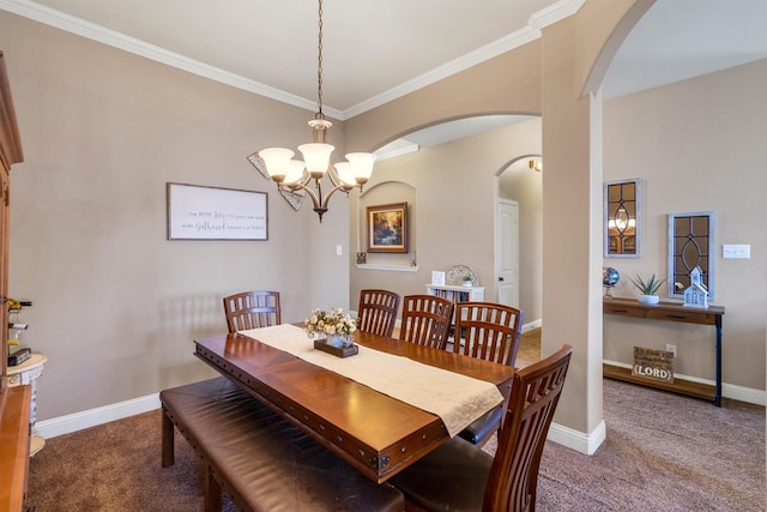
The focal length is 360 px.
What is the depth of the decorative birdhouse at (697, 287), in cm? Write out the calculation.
Edges: (696, 266), (695, 307)
Physical span ≈ 36.8 cm
Span in the image = √((696 − 695)² + (307 − 266)²) = 41 px
Depth = focal length × physical span / span in the image = 360 × 36.8 / 41 = 323.1 cm
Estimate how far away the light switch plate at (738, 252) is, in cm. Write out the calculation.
Edges: (721, 251), (750, 251)
Physical span ≈ 25.2 cm
Span in the image = 750 − 721 = 29 px
Depth = focal length × physical span / span in the image = 360 × 25.2 / 29 = 312.8 cm
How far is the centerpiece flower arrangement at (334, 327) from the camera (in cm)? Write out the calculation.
Edges: (304, 327), (357, 327)
Physical span ≈ 29.0 cm
Span in the image = 357 − 304 = 53 px
Depth = focal length × physical span / span in the image = 360 × 29.0 / 53 = 197.0 cm
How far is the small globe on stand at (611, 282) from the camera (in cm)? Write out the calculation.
Edges: (611, 267), (610, 297)
Physical span ≈ 31.2 cm
Span in the image = √((611 − 610)² + (297 − 267)²) = 30 px
Depth = focal length × physical span / span in the image = 360 × 31.2 / 30 = 374.4 cm
